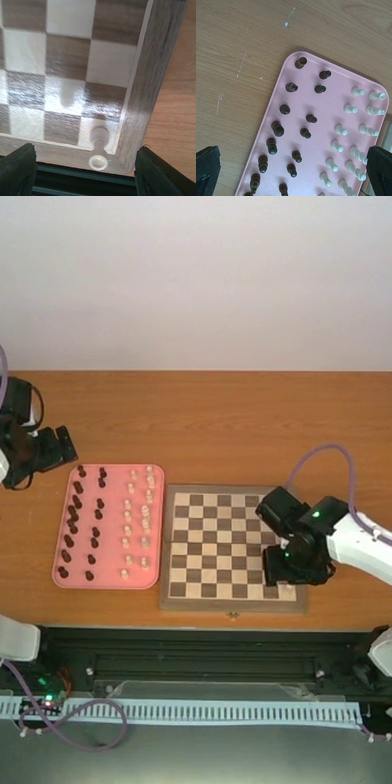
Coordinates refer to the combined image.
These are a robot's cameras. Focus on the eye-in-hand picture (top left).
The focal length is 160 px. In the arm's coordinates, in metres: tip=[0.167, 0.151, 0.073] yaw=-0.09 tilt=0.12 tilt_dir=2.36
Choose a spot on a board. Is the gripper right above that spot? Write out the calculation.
Board: at (64, 53)
Going straight down, the gripper lands at: (91, 121)
Gap right in the picture ≈ -0.020 m
Gap up in the picture ≈ 0.054 m
Picture right, in the arm's axes = (cos(yaw), sin(yaw)) = (cos(-0.09), sin(-0.09)) = (0.996, -0.090)
Picture up, in the arm's axes = (-sin(yaw), cos(yaw)) = (0.090, 0.996)
Move = gap right × picture right + gap up × picture up = -0.020 × (0.996, -0.090) + 0.054 × (0.090, 0.996) = (-0.015, 0.056) m
Goal = tip + move = (0.167, 0.151) + (-0.015, 0.056) = (0.152, 0.207) m
Length of the move = √((-0.015)² + 0.056²) = 0.058 m
Lined up (within 0.02 m)? 0.058 ≥ 0.02, so no
